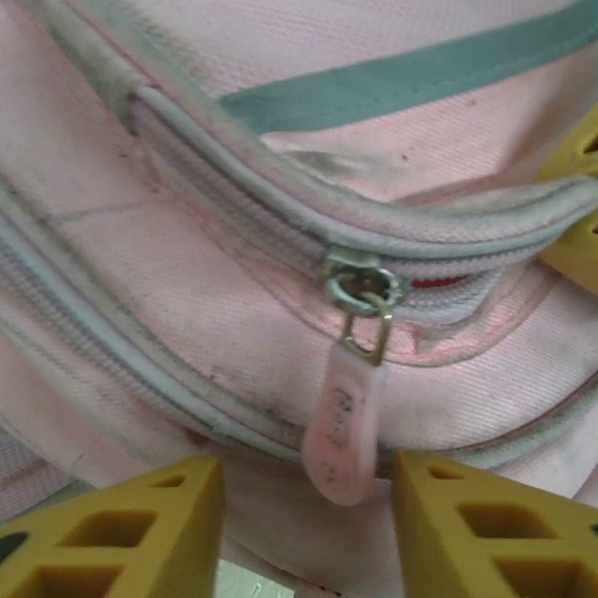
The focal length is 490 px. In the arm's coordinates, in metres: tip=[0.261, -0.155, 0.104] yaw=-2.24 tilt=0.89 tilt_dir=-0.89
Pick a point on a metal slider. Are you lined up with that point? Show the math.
Metal slider: at (359, 284)
Going straight down, the gripper lands at: (303, 473)
Error right in the image ≈ 0.001 m
Error up in the image ≈ 0.028 m
Image right, in the arm's axes = (cos(yaw), sin(yaw)) = (cos(-2.24), sin(-2.24)) = (-0.620, -0.784)
Image up, in the arm's axes = (-sin(yaw), cos(yaw)) = (0.784, -0.620)
Move = error right * image right + error up * image up = 0.001 * (-0.620, -0.784) + 0.028 * (0.784, -0.620) = (0.021, -0.018) m
Target = tip + move = (0.261, -0.155) + (0.021, -0.018) = (0.282, -0.173) m
Length of the move = sqrt(0.021^2 + (-0.018)^2) = 0.028 m
Lined up (within 0.02 m)? 0.028 >= 0.02, so no
